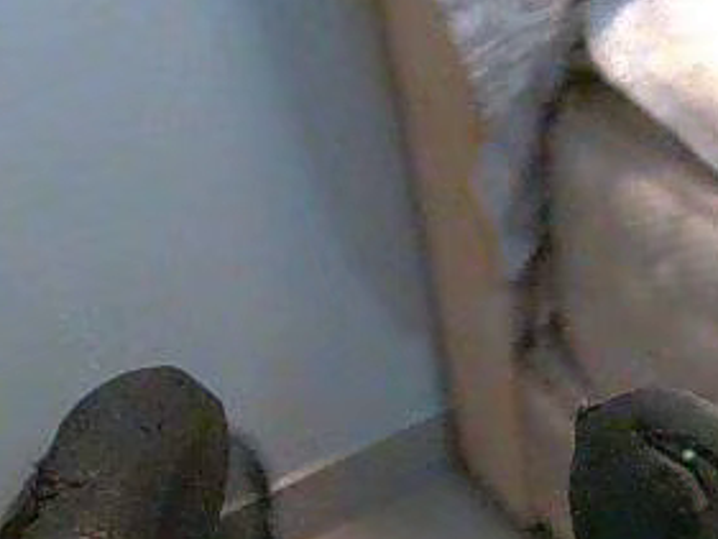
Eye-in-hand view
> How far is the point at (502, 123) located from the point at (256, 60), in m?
0.244 metres.
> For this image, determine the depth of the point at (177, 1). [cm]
79.9 centimetres.
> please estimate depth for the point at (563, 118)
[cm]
72.5 centimetres.
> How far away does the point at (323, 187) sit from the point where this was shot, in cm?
89.8 centimetres.
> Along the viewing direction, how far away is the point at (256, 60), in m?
0.840 metres.
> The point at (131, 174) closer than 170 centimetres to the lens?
Yes.
